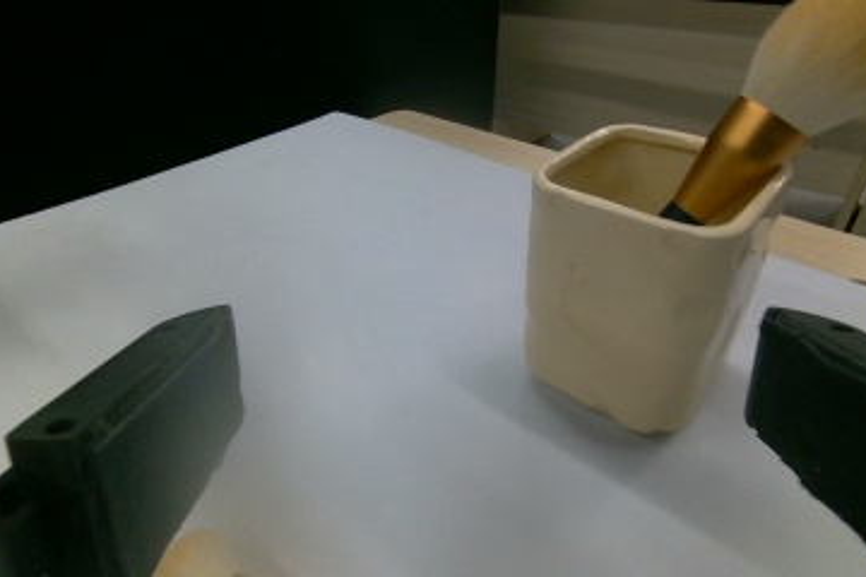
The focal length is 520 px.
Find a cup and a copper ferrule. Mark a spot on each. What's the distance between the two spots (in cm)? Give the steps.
Cup: at (641, 282), depth ≈ 18.6 cm
Copper ferrule: at (754, 140), depth ≈ 19.0 cm
Offset across the image ≈ 6.8 cm
Depth offset = 19.0 − 18.6 = 0.4 cm
Distance = √(offset across the image² + depth offset²) = √(6.8² + 0.4²) = 6.8 cm
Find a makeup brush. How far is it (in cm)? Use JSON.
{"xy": [843, 49], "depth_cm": 16.5}
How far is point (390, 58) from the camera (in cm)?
115.5
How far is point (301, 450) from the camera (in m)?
0.24
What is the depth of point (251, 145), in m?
0.56
